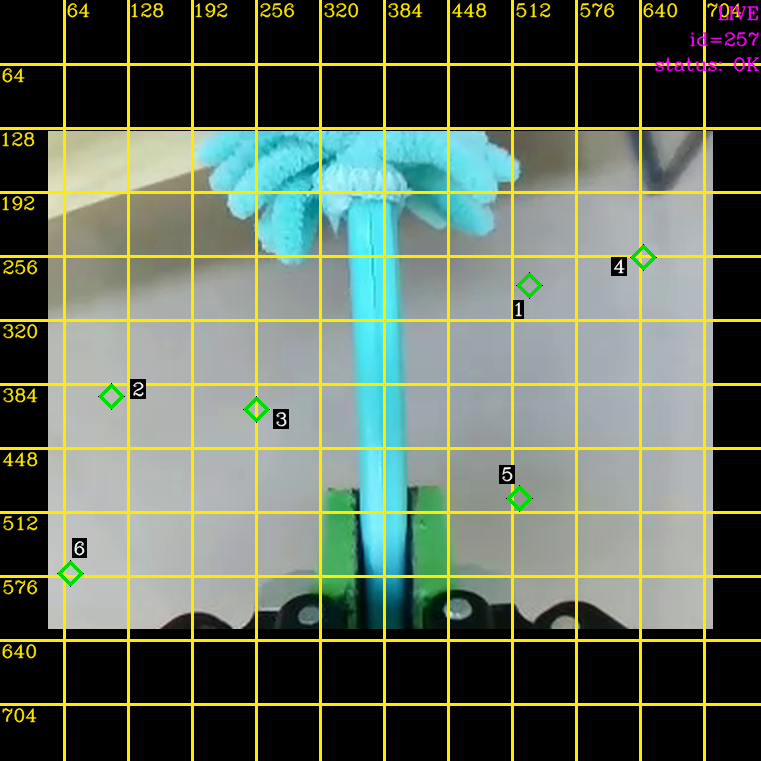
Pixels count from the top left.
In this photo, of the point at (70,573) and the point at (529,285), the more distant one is the point at (70,573).
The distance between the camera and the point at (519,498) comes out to 0.34 metres.
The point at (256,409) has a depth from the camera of 0.38 metres.
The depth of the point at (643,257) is 0.33 metres.
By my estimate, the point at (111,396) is 0.40 metres from the camera.
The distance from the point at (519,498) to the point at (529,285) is 0.10 metres.
